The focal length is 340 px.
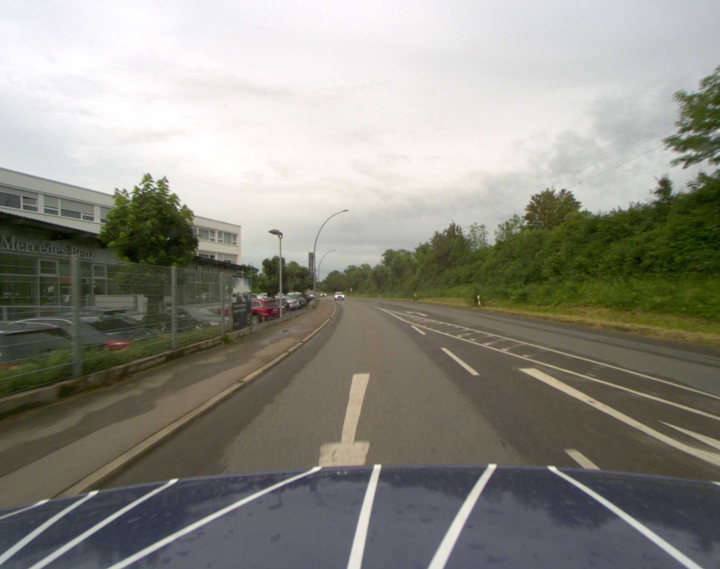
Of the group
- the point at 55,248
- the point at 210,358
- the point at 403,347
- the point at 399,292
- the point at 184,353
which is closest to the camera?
the point at 184,353

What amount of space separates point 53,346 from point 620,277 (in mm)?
19449

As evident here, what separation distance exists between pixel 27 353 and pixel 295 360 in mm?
4994

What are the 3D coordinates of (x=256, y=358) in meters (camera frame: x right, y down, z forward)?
(-2.57, 1.88, 8.64)

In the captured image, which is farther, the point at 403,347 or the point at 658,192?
the point at 658,192

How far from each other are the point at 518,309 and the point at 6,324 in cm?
2173

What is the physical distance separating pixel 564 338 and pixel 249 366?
964 centimetres

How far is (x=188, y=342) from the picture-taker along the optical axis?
29.6ft

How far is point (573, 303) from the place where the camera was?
16662mm

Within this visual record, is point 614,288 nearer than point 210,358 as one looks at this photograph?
No

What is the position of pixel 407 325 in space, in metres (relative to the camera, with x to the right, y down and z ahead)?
(2.32, 1.99, 16.07)

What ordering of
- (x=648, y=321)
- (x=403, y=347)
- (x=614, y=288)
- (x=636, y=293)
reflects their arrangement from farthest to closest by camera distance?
1. (x=614, y=288)
2. (x=636, y=293)
3. (x=648, y=321)
4. (x=403, y=347)

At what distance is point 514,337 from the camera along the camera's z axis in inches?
452

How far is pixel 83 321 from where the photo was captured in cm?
558

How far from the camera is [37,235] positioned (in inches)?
713

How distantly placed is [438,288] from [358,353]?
121ft

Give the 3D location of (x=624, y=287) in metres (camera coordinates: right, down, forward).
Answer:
(11.51, 0.14, 14.09)

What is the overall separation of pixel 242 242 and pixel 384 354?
145 ft

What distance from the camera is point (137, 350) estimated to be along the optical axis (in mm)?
7119

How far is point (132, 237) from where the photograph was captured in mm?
9778

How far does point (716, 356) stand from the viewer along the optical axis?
7.52m

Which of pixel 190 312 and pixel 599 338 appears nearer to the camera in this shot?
pixel 190 312

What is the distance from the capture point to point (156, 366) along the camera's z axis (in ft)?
23.5
